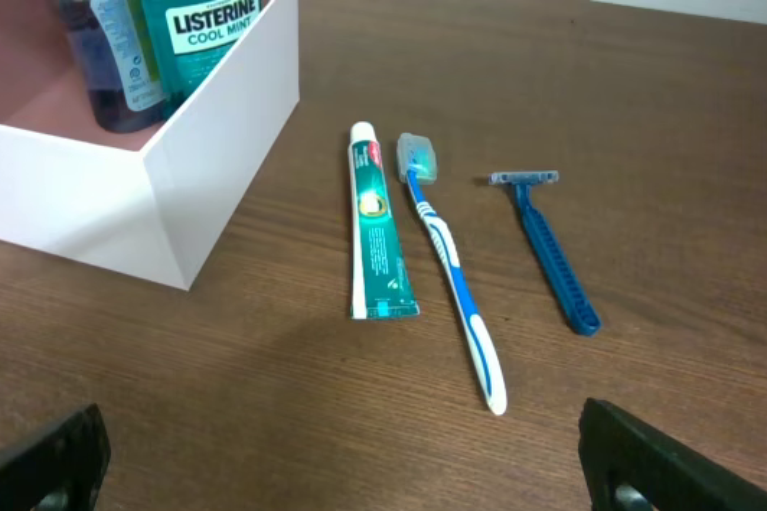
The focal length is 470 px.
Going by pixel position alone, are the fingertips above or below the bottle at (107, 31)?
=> below
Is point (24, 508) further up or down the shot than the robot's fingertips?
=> down
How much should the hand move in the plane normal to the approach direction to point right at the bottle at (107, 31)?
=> left by 13.1 centimeters; up by 7.9 centimeters
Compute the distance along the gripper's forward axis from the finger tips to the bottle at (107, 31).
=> 22.5 centimeters
